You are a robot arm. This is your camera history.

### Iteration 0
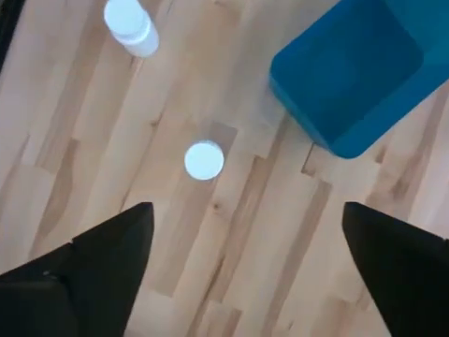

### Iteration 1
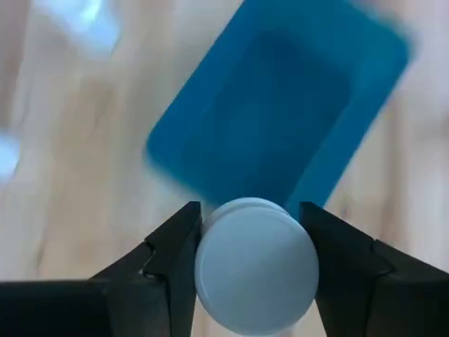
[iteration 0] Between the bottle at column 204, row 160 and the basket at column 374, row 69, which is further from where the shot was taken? basket
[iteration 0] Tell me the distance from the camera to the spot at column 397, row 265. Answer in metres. 0.080

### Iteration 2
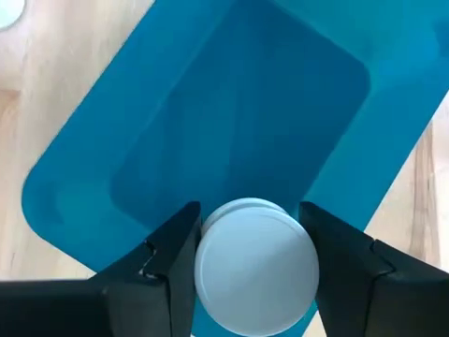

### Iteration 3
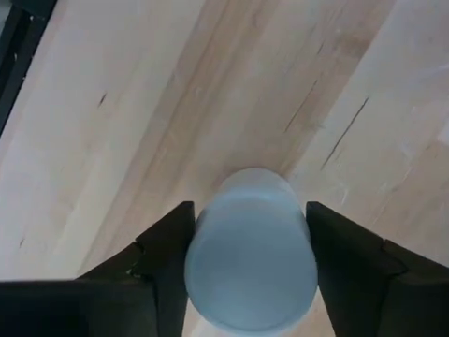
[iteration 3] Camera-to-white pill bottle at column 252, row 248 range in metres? 0.080

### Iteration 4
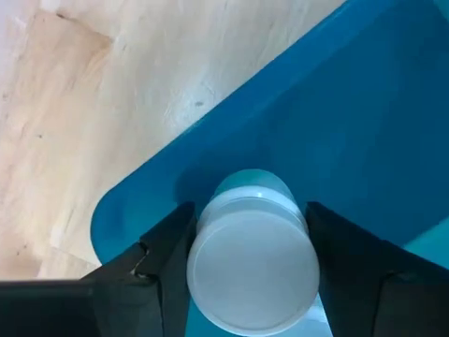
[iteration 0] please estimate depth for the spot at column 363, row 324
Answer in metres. 0.374

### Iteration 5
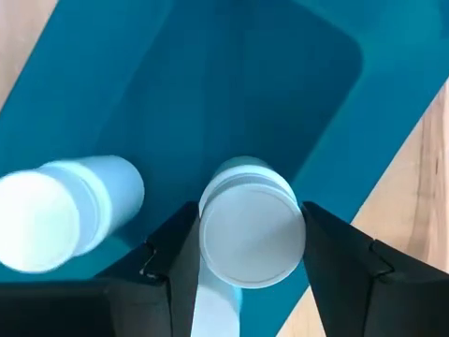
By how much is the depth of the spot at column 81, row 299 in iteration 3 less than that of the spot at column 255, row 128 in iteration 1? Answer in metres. 0.243
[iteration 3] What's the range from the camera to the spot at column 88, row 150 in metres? 0.154
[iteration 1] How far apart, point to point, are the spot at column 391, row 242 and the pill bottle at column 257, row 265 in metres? 0.240
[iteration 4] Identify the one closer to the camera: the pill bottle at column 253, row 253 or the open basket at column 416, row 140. pill bottle
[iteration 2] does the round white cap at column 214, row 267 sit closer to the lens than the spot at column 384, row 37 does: yes
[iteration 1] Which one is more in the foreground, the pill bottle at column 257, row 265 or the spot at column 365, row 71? pill bottle at column 257, row 265
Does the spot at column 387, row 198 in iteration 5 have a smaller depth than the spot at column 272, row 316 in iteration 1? no
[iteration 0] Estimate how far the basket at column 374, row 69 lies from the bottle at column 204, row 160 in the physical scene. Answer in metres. 0.229
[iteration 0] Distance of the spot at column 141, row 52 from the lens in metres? 0.327
